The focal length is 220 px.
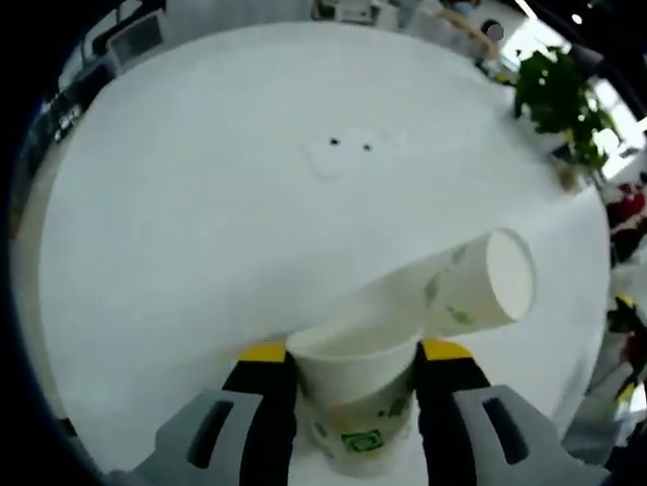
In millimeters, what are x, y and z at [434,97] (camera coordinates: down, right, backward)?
(-272, 194, -305)

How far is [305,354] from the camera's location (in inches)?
3.36

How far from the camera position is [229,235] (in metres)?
0.16

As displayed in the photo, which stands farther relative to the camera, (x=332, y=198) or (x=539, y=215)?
(x=539, y=215)

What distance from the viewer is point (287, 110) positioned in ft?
0.74

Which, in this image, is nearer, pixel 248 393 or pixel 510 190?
pixel 248 393

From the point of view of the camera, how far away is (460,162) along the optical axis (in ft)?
0.78

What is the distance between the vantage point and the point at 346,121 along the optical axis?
23.1 cm

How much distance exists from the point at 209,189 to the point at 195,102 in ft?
0.56

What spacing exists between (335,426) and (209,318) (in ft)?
0.36

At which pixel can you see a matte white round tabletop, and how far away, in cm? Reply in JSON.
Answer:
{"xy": [255, 201], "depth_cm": 17.7}

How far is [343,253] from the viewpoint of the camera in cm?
17.0

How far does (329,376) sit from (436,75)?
1.975ft

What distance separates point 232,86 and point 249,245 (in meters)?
0.25

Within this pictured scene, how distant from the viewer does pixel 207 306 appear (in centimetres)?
14.2

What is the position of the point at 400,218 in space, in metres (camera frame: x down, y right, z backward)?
(-0.023, 0.069, -0.190)

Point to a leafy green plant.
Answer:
(561, 97)

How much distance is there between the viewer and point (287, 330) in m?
0.14

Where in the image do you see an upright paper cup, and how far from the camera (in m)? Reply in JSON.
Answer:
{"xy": [353, 403], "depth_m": 0.075}

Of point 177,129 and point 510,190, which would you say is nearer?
point 177,129
